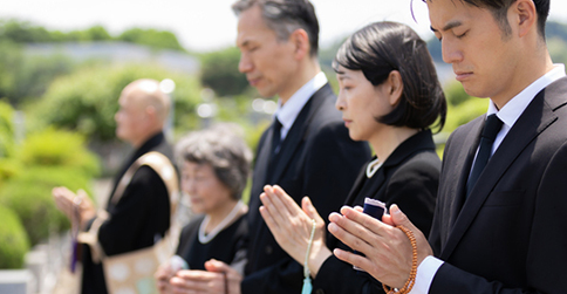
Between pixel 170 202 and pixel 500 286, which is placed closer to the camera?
pixel 500 286

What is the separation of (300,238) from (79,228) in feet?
10.2

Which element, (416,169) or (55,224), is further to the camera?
(55,224)

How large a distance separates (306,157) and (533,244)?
4.82 feet

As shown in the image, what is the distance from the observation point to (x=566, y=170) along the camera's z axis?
1.41 m

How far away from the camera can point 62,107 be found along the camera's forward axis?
2954cm

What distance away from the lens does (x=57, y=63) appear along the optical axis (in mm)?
71527

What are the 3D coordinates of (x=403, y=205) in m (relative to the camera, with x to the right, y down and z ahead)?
(0.42, 0.21, 2.13)

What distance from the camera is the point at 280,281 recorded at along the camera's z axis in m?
2.72

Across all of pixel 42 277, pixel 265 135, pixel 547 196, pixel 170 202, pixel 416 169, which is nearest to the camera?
pixel 547 196

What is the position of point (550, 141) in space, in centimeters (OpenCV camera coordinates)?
(65, -1, 147)

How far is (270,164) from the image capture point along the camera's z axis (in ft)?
10.2

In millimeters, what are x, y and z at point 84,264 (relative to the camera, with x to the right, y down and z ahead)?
(-1555, 918, 4782)

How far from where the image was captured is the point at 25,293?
575 centimetres

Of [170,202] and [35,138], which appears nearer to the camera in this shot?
[170,202]

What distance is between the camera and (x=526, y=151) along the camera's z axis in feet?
4.98

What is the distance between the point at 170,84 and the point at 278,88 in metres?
11.2

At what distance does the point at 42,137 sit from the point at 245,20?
1325cm

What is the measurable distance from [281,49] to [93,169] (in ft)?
51.2

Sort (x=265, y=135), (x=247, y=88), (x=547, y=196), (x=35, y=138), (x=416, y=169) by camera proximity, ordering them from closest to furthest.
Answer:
(x=547, y=196) < (x=416, y=169) < (x=265, y=135) < (x=35, y=138) < (x=247, y=88)

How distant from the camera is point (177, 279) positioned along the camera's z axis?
3190 mm

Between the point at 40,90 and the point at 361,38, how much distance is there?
240 feet

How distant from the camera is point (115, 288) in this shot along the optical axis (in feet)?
14.7
